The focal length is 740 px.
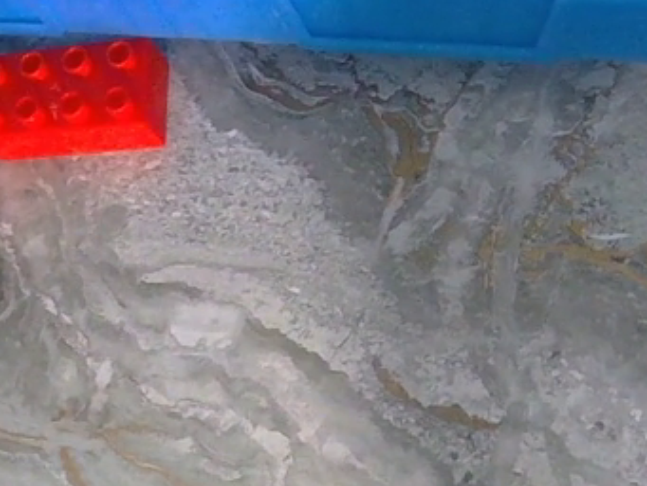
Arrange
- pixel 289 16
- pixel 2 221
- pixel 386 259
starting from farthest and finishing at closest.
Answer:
pixel 2 221, pixel 386 259, pixel 289 16

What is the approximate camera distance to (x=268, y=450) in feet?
0.724

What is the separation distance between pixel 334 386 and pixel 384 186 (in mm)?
64

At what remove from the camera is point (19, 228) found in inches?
10.04

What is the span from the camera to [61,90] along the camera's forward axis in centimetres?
24.1

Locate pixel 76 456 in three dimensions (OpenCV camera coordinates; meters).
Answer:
(-0.079, 0.068, 0.231)

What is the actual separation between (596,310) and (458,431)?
5.3cm

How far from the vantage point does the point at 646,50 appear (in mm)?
194

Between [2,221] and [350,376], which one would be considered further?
[2,221]

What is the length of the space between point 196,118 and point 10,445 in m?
0.125

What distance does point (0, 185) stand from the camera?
0.261 metres

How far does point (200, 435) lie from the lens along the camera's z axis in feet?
0.740

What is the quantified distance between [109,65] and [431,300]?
0.128m

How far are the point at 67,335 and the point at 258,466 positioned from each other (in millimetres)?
78

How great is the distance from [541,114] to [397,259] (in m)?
0.063

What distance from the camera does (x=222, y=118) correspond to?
25.1cm

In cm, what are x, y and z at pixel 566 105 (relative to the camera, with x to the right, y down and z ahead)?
(7.4, -4.2, 23.0)

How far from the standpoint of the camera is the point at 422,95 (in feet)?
0.786

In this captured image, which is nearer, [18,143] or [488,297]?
[488,297]

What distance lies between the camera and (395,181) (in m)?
0.234

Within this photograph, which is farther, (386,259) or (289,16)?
(386,259)

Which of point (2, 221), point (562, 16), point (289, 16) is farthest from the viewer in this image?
point (2, 221)

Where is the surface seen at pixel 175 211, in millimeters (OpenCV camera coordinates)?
(-49, -10, 246)
